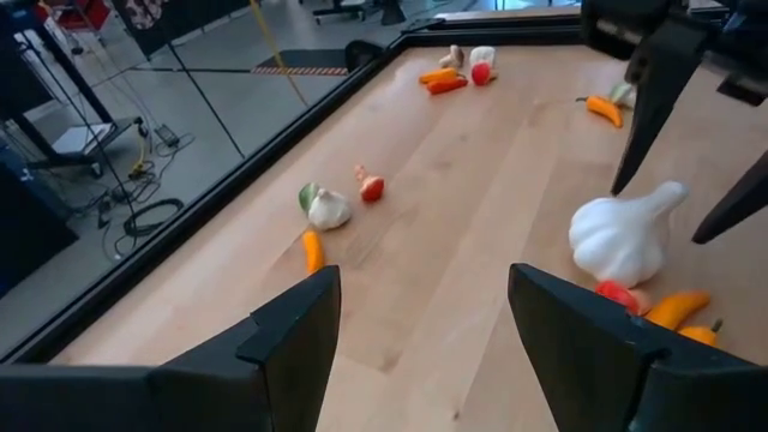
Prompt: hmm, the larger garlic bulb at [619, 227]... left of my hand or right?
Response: right

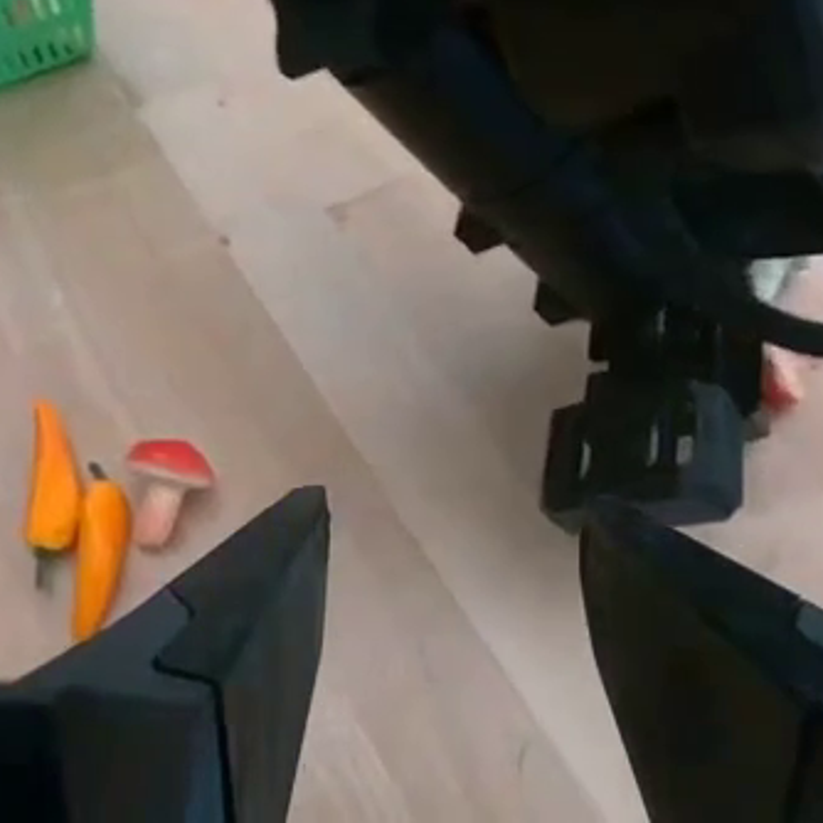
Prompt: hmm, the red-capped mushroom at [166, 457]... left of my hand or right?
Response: left

